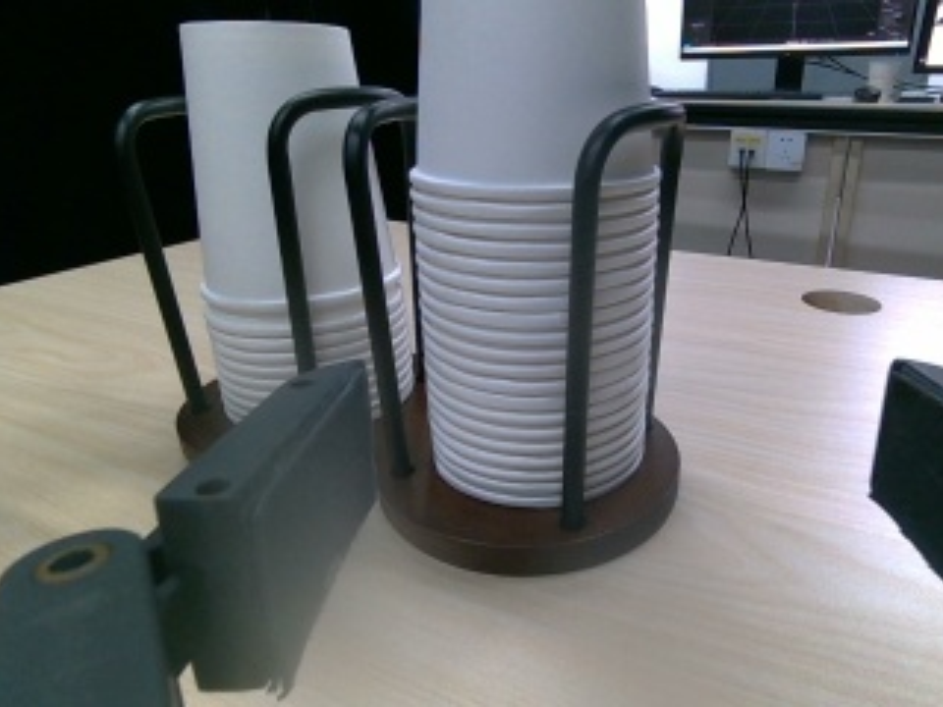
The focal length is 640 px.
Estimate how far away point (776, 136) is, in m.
1.500
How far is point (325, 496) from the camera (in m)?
0.083
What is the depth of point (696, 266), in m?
0.501
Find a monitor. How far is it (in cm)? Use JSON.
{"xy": [791, 30], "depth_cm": 175.5}
